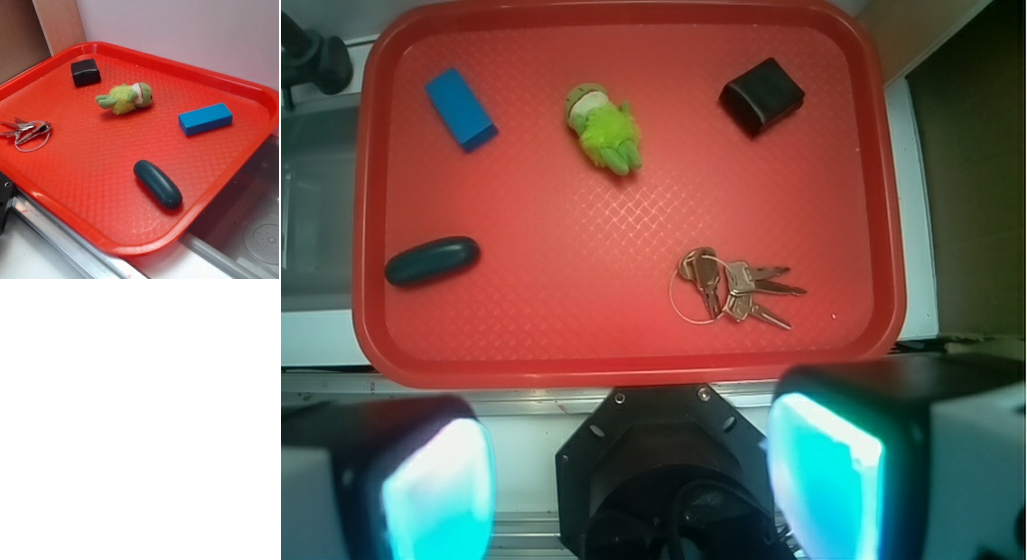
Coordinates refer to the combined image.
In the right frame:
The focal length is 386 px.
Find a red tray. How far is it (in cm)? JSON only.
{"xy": [618, 357], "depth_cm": 28.7}
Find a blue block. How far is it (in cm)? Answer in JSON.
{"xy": [461, 107], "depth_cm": 28.0}
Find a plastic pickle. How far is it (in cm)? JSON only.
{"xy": [431, 260], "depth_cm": 26.7}
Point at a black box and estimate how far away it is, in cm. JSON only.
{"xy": [761, 96], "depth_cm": 28.3}
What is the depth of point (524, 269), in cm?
28.8
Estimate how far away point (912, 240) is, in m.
0.300
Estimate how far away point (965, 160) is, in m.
0.268
